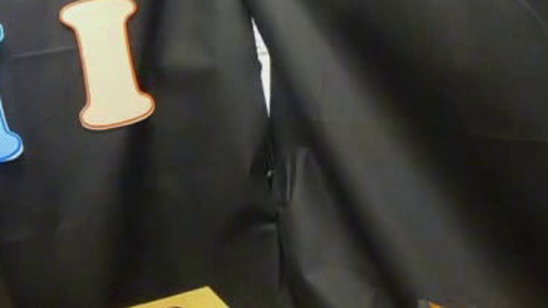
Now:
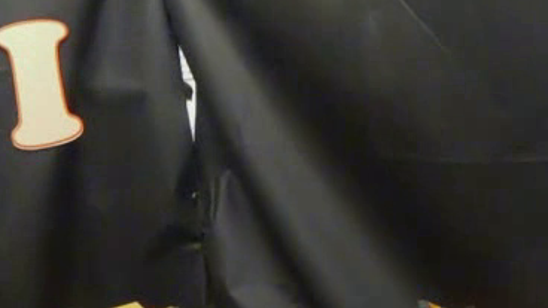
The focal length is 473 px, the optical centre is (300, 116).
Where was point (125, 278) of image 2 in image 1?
[196, 262]
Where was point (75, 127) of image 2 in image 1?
[146, 105]
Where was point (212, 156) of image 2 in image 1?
[288, 134]
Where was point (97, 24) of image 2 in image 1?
[166, 0]
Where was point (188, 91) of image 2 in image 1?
[262, 67]
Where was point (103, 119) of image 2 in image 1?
[173, 98]
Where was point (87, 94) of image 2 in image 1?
[157, 71]
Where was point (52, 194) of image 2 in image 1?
[122, 175]
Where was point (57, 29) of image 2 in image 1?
[125, 5]
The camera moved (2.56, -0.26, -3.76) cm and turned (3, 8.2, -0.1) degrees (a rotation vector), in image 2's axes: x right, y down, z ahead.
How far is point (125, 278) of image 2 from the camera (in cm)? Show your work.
Same point in image 1: (196, 262)
Lens distortion: too large to triangulate
Estimated depth ~ 100.9 cm
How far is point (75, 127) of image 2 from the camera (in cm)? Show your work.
Same point in image 1: (146, 105)
Lens distortion: too large to triangulate
Estimated depth ~ 96.6 cm
